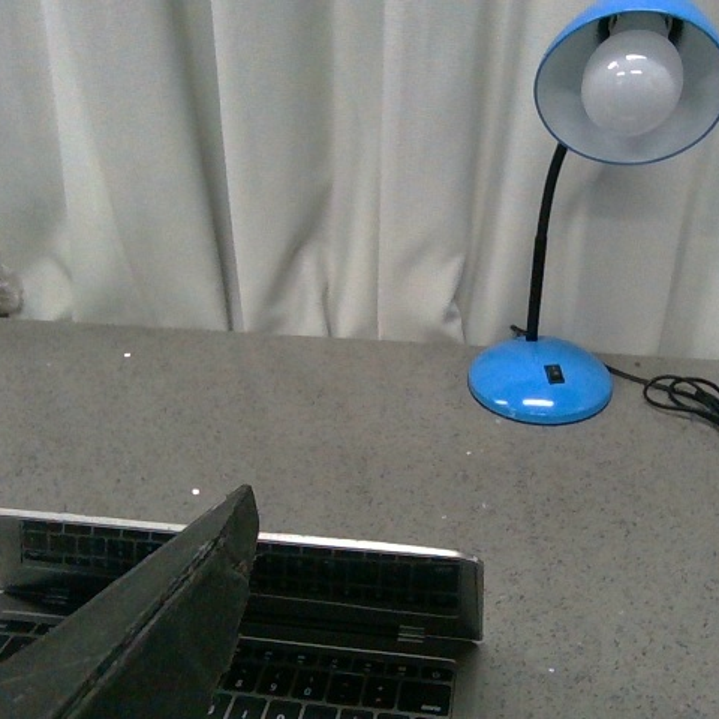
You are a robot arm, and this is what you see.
the blue desk lamp side relative to gripper (left/right): Right.
fingers to the blue desk lamp forward along the tool axis: 32.3 centimetres.
